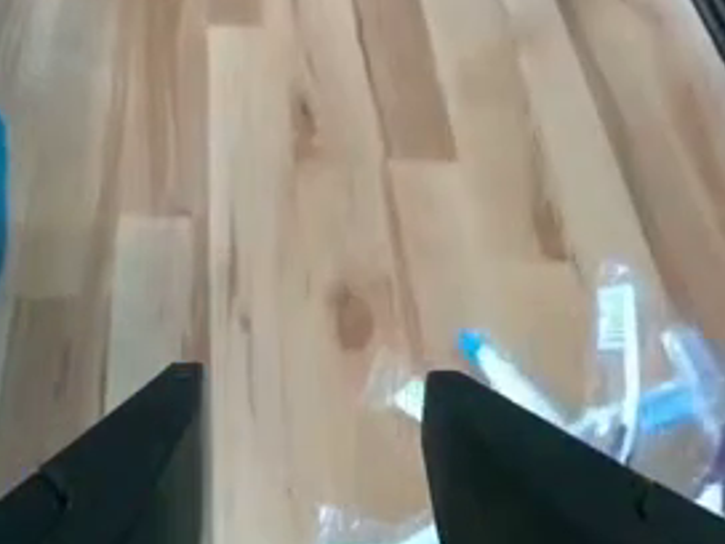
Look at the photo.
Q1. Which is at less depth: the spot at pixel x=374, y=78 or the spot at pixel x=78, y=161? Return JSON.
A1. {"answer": "spot at pixel x=78, y=161"}

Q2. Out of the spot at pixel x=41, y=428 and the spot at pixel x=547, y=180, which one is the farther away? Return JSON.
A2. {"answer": "spot at pixel x=547, y=180"}

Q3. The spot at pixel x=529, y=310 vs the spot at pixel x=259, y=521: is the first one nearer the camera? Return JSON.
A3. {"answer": false}

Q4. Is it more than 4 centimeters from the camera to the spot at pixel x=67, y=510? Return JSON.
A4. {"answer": true}

